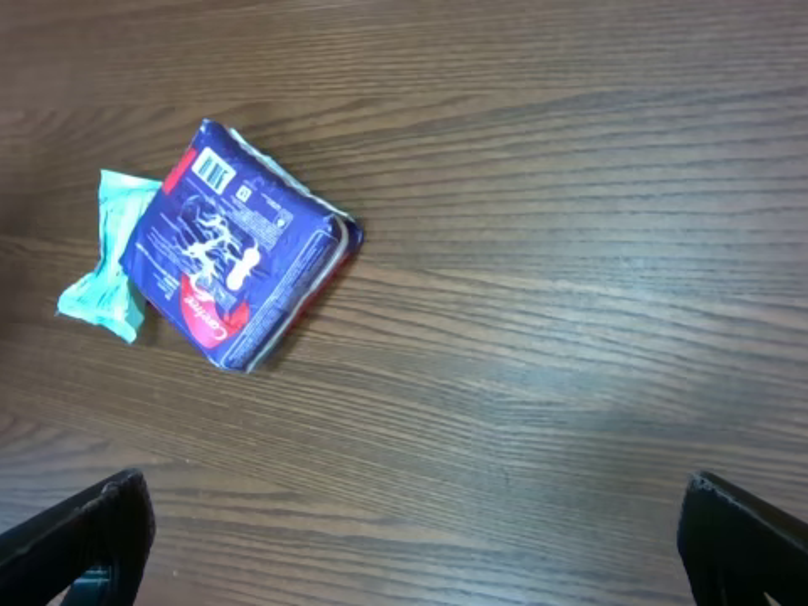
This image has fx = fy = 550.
Q1. Seen from my wrist camera, is the barcode above or below my line, and how far? (Unit: centimetres)
A1. 0.1 centimeters up.

Q2. In order to align with the barcode, should the arm translate left or right?
A2. Left.

Q3. Compute the distance from the fingertips to the green packet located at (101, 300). (Unit: centimetres)
A3. 40.1 centimeters.

Q4. Forward distance along the gripper's axis, fingertips to the barcode? (Unit: centimetres)
A4. 28.8 centimeters.

